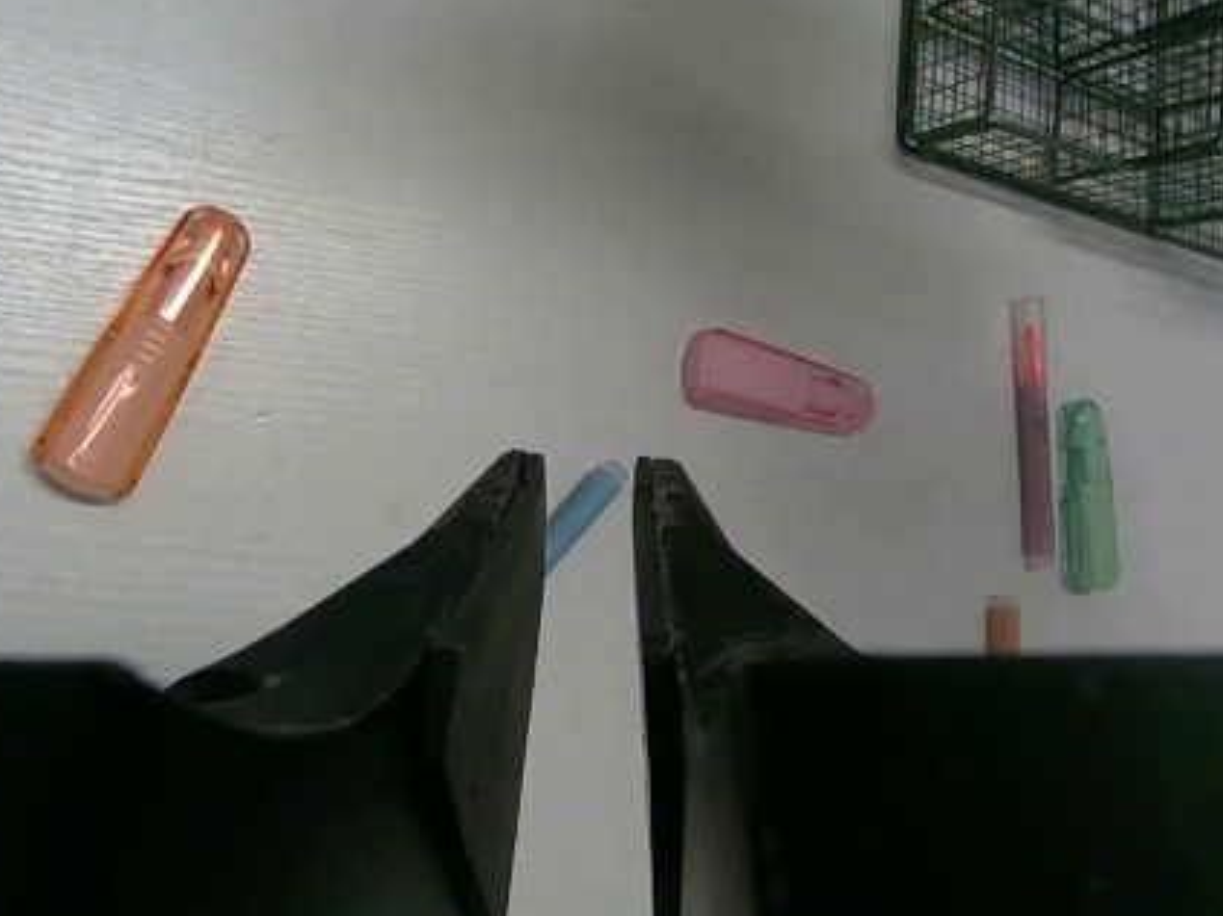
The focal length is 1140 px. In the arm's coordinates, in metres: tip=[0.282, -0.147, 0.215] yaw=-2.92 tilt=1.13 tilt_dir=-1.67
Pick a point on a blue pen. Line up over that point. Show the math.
Blue pen: at (602, 484)
Where the gripper would land: (206, 500)
Offset right in the image ≈ 0.125 m
Offset up in the image ≈ 0.008 m
Image right, in the arm's axes = (cos(yaw), sin(yaw)) = (cos(-2.92), sin(-2.92)) = (-0.976, -0.220)
Image up, in the arm's axes = (-sin(yaw), cos(yaw)) = (0.220, -0.976)
Move = offset right × image right + offset up × image up = 0.125 × (-0.976, -0.220) + 0.008 × (0.220, -0.976) = (-0.120, -0.035) m
Goal = tip + move = (0.282, -0.147) + (-0.120, -0.035) = (0.162, -0.182) m
Length of the move = √((-0.120)² + (-0.035)²) = 0.125 m
Lined up before the move (within 0.02 m)? 0.125 ≥ 0.02, so no
